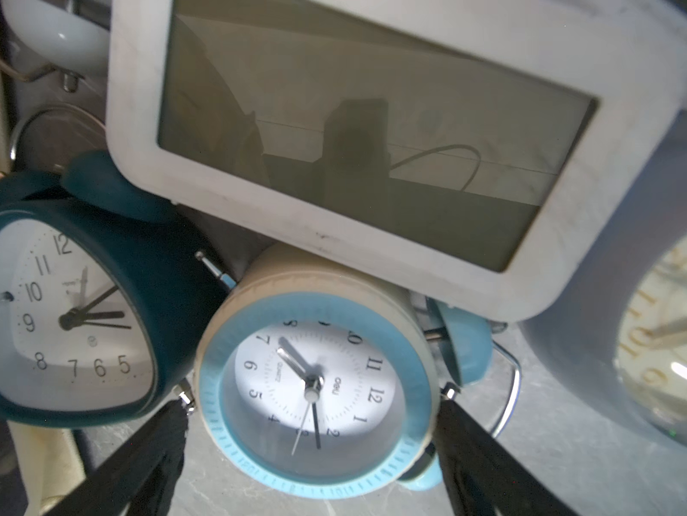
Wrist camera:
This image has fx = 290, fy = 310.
distance from camera to the white digital clock at <353, 148>? [m] A rough figure will do. Leave out the unit.
Answer: 0.08
From where this photo was taken, how far away is the spot at <322, 388>? [m] A rough figure will do. Leave out the unit.
Answer: 0.10
Tell me if the dark teal clock at <59, 313> is beyond 0.2 meters from the camera. (Y/N)
Answer: N
which one is more distant the spot at <468, 17> or the cream alarm clock at <315, 383>
Answer: cream alarm clock at <315, 383>
